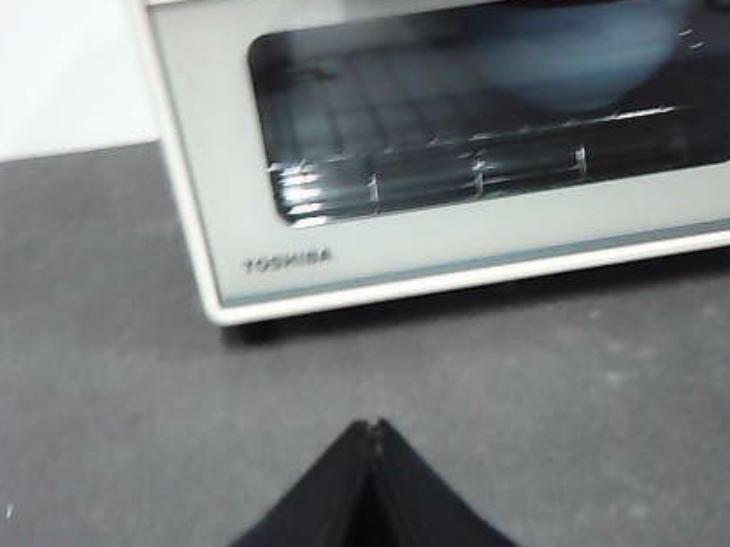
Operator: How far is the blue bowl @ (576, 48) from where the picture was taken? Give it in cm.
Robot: about 34.0 centimetres
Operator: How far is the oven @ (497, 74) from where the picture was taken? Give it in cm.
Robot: about 34.1 centimetres
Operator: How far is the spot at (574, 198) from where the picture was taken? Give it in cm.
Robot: about 37.1 centimetres
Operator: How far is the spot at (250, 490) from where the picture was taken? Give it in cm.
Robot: about 31.0 centimetres
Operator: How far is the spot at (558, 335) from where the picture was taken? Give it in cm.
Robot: about 38.0 centimetres
